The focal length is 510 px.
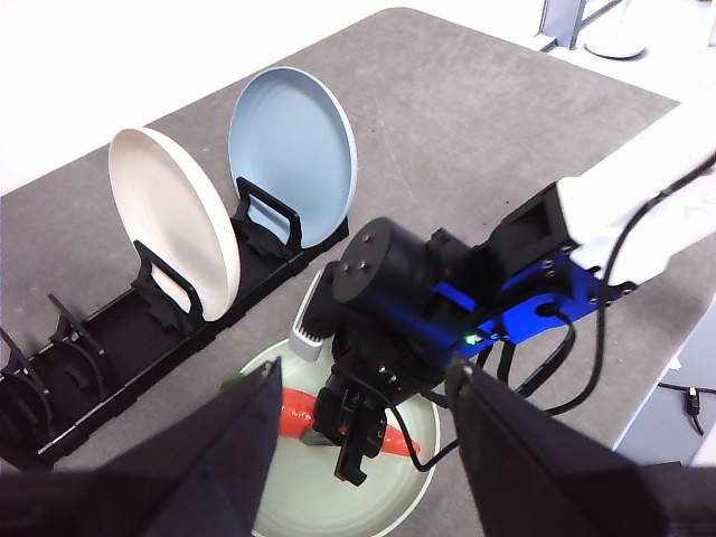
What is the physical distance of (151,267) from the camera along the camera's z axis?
559mm

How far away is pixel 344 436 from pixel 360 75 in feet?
2.341

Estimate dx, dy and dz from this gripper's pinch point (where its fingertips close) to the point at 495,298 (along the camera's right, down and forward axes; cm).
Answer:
(7.7, -1.0, 17.0)

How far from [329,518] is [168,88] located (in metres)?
0.705

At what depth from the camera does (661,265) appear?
280 millimetres

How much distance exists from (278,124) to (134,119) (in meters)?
0.345

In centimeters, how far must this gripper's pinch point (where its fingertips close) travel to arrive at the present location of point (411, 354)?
19.9

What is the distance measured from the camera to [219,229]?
43.3 centimetres

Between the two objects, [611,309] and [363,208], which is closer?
[611,309]

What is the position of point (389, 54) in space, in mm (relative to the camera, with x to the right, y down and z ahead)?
(44, -399, 946)

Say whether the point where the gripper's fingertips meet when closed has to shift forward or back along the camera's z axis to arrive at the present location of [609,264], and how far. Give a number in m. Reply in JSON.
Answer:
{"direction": "forward", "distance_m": 0.135}

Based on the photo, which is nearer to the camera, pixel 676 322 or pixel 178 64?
pixel 676 322

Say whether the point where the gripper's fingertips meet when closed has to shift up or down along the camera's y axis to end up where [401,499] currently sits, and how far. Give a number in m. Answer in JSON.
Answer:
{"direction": "down", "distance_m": 0.166}

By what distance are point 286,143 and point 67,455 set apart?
1.275 feet

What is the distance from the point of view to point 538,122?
0.782 meters

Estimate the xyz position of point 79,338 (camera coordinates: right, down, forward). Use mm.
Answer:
(-292, 71, 520)

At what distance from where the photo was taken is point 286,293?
579 millimetres

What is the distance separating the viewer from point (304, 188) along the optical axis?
0.596 m

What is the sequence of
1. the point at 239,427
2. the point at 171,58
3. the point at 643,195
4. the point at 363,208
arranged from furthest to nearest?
1. the point at 171,58
2. the point at 363,208
3. the point at 643,195
4. the point at 239,427

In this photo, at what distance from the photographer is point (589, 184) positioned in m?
0.267

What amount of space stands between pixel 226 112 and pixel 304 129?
1.049 feet

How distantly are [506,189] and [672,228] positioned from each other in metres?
0.431

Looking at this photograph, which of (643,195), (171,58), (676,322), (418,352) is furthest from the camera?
(171,58)

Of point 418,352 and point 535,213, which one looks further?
point 418,352

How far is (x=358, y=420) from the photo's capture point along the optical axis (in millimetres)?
346

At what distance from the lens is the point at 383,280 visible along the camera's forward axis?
286mm

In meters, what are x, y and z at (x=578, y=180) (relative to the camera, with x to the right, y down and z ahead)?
(0.114, -0.047, 0.273)
